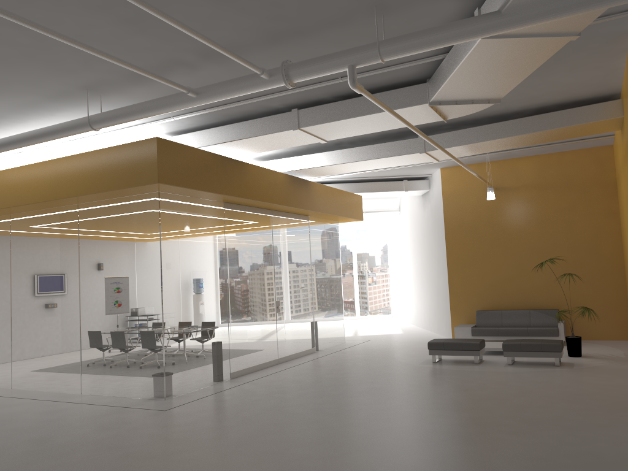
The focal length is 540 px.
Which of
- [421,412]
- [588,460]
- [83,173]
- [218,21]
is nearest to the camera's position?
[588,460]

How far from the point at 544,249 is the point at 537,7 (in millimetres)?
9413

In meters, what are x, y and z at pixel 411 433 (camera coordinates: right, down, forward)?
(1.09, 2.21, 6.07)

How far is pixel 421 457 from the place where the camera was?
207 inches

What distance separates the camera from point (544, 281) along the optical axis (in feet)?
43.1

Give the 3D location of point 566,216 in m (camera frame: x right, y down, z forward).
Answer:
(6.03, -0.46, 12.99)

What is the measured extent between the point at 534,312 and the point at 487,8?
927 centimetres

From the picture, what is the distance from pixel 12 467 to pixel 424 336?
11.2 meters

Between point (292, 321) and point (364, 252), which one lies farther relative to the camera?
point (364, 252)

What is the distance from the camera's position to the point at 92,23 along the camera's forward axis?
220 inches

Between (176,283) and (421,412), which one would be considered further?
(176,283)

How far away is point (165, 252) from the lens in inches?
344

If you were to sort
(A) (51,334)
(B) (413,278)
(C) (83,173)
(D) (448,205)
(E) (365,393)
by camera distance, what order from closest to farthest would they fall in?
(E) (365,393) < (C) (83,173) < (A) (51,334) < (D) (448,205) < (B) (413,278)

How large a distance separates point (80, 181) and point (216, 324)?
10.9 feet

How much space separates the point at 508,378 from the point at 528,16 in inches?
233

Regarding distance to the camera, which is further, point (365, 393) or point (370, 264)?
point (370, 264)

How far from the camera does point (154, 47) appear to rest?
6.22m

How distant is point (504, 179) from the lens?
1368cm

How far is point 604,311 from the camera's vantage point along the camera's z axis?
12.5 metres

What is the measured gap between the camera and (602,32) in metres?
6.44

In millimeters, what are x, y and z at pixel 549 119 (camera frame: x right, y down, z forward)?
(3975, -1954, 9192)

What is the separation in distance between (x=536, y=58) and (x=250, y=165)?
18.3 ft

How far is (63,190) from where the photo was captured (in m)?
8.95
